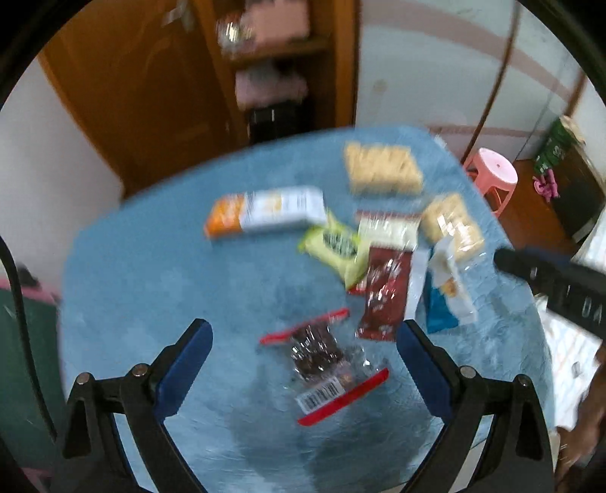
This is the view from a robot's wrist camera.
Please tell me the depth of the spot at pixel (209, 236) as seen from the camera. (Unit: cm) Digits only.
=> 23.3
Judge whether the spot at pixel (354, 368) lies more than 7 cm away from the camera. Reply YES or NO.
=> YES
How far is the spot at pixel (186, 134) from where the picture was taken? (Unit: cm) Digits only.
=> 109.6
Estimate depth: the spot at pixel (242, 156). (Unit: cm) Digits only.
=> 29.1
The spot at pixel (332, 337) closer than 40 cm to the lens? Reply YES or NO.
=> YES
